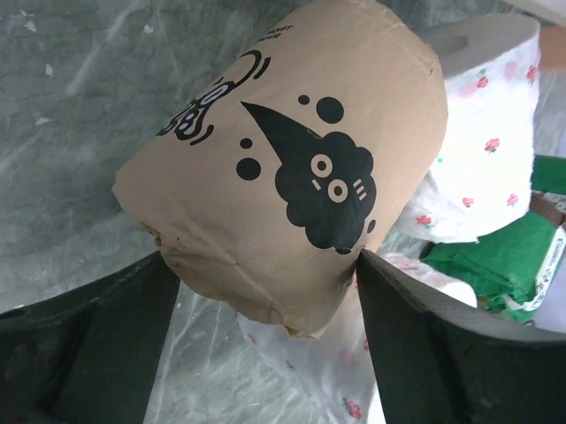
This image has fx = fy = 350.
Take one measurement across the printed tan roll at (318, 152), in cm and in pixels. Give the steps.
Actual span: about 13.1 cm
Edge pixels: (187, 284), (425, 46)
Span in the image = sqrt((425 - 187)^2 + (284 - 46)^2) = 337 px
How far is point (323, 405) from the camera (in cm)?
18.2
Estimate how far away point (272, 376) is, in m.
0.28
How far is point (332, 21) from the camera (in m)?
0.13
